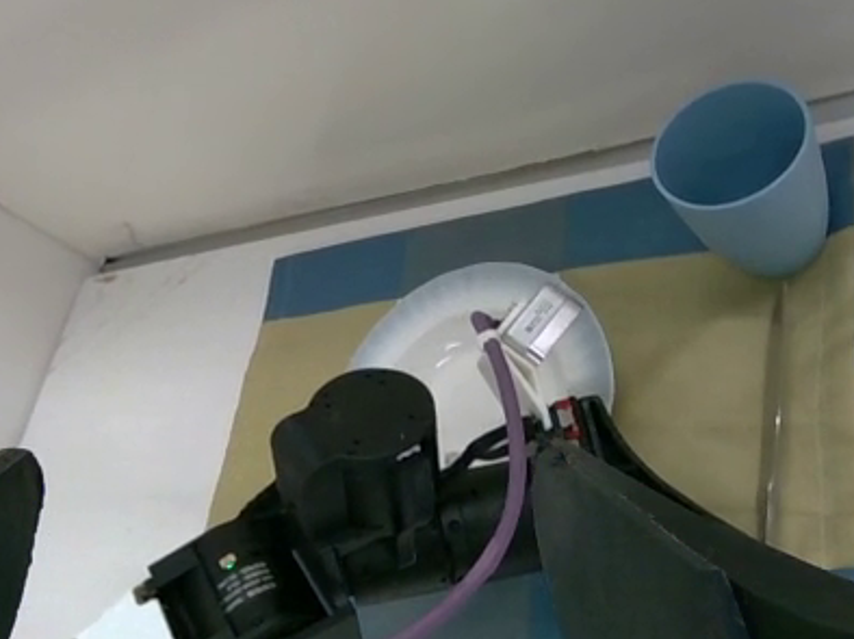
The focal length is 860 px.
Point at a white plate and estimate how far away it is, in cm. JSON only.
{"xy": [423, 338], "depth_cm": 61.0}
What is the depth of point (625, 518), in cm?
10.5
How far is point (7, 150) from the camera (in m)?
0.859
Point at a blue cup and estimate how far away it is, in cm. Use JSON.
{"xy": [735, 159], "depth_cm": 47.6}
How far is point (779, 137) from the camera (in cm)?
45.0
